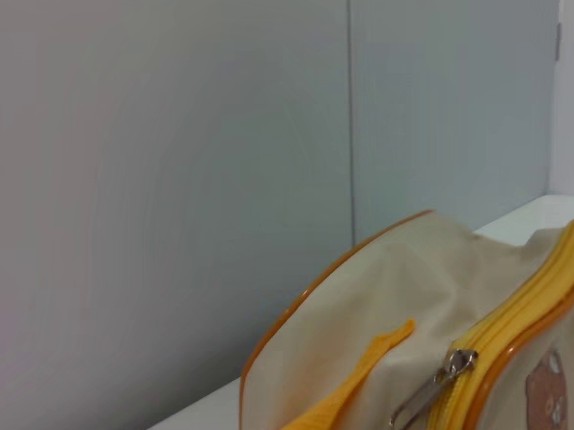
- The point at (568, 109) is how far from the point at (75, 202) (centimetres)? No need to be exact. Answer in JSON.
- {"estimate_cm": 66}
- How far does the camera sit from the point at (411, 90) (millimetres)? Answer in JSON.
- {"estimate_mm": 531}
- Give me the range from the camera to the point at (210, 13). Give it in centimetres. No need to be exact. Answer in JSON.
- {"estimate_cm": 36}
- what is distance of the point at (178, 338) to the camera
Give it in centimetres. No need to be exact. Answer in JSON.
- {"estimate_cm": 40}
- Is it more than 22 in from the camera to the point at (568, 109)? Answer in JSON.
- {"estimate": true}
